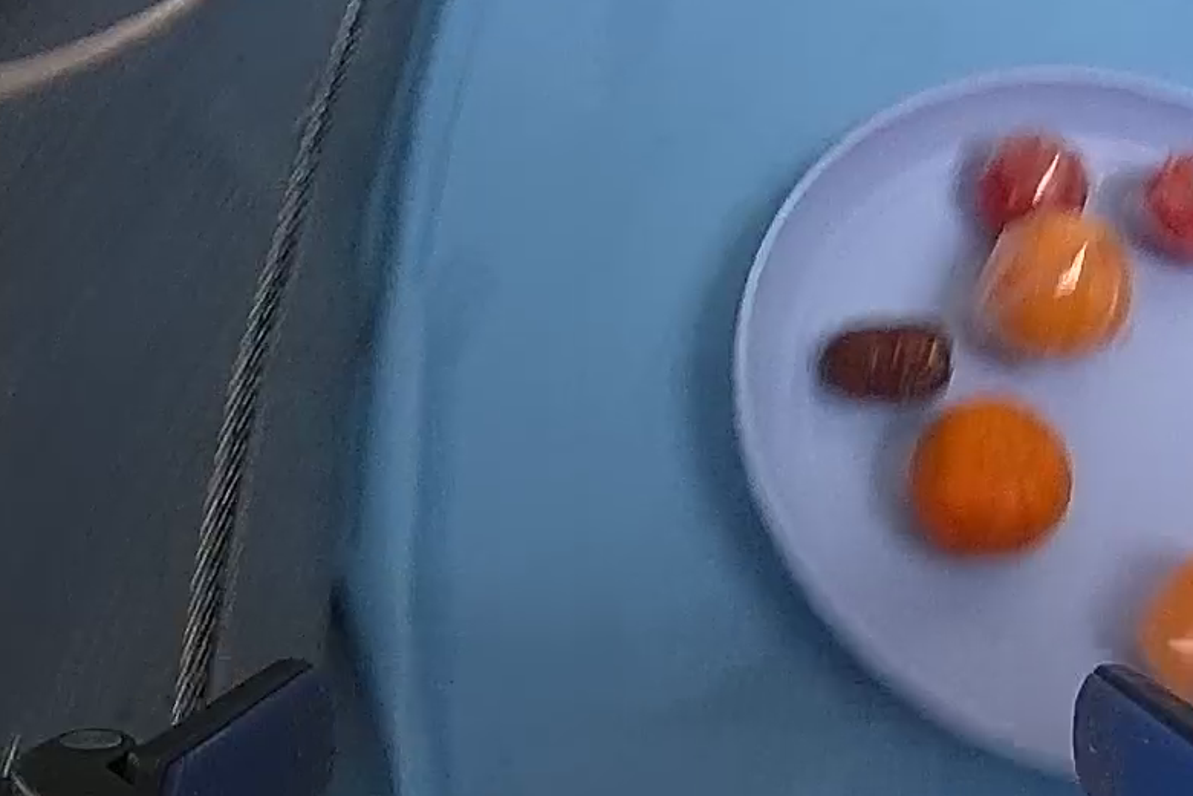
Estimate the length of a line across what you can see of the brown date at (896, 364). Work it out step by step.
Physical span ≈ 3.4 cm
Edges: (815, 364), (950, 364)
Span in the image = 950 - 815 = 135 px
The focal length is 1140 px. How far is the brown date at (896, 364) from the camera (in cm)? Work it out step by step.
Distance from the camera = focal length * physical span / span in the image = 1140 * 3.4 / 135 = 28.7 cm
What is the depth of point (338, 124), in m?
0.298
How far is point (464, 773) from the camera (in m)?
0.247
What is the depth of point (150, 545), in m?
0.207
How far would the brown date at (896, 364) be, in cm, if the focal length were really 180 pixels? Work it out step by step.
Distance from the camera = focal length * physical span / span in the image = 180 * 3.4 / 135 = 4.5 cm
